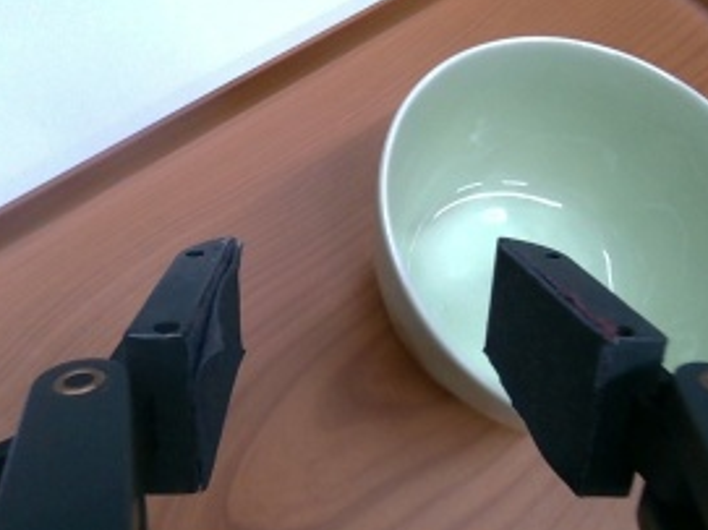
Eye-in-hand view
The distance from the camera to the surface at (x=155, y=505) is 0.160 metres.
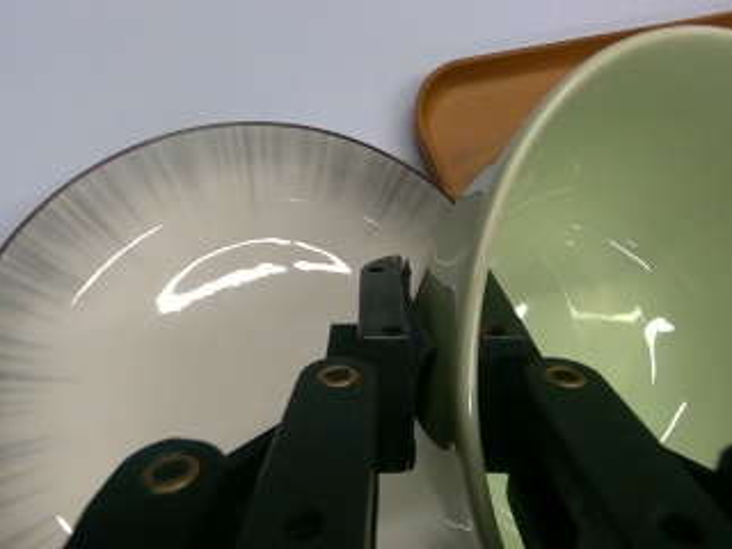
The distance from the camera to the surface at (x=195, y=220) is 0.184 metres.
